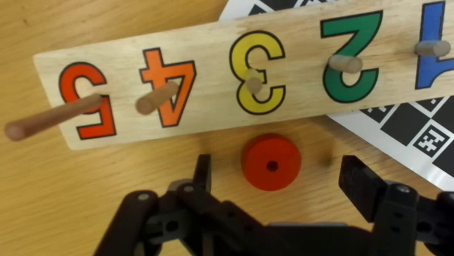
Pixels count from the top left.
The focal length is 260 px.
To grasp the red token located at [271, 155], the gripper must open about 3.6 cm.
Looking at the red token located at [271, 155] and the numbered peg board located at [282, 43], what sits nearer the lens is the numbered peg board.
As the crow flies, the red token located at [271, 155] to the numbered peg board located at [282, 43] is 6.5 cm.
